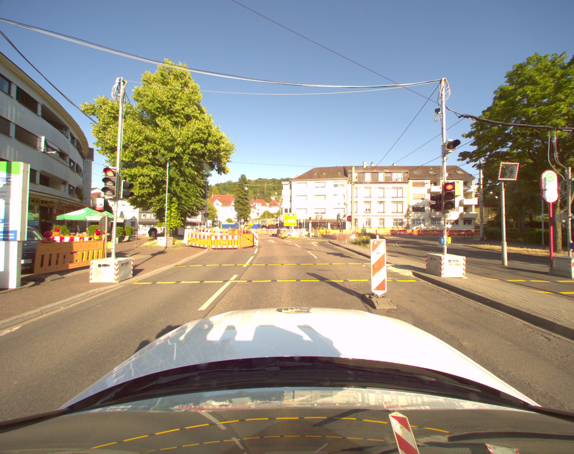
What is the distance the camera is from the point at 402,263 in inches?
333

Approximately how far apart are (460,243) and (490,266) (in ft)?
53.5

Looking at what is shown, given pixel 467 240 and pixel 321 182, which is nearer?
pixel 467 240

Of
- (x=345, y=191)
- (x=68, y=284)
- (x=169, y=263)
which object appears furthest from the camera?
(x=345, y=191)

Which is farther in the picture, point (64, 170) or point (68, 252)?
point (64, 170)

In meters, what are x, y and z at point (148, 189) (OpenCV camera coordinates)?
(-9.72, -2.42, 14.60)

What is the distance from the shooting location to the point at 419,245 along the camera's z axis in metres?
19.5

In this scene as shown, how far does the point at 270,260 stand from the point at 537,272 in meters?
10.1

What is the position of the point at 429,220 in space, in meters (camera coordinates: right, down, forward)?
(29.91, -1.03, 46.50)

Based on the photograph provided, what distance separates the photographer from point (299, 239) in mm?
27518

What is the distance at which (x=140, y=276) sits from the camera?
6984 mm

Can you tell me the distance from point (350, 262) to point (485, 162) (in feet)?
49.9

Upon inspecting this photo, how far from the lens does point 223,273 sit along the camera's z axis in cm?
719

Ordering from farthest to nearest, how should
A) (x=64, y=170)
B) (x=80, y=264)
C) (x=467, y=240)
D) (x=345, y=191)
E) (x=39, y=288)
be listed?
(x=345, y=191) → (x=467, y=240) → (x=64, y=170) → (x=80, y=264) → (x=39, y=288)

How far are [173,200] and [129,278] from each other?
11353 millimetres

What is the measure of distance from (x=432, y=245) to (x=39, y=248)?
24.1 meters

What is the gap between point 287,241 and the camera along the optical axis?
2343 centimetres

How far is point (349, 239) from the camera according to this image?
21.3 m

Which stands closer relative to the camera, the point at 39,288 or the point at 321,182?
the point at 39,288

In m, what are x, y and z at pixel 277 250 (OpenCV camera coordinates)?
(-0.90, 1.61, 14.19)

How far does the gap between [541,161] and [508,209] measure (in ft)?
45.9

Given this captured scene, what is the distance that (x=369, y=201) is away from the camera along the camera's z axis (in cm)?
4723

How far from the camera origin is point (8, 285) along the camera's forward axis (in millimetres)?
5233
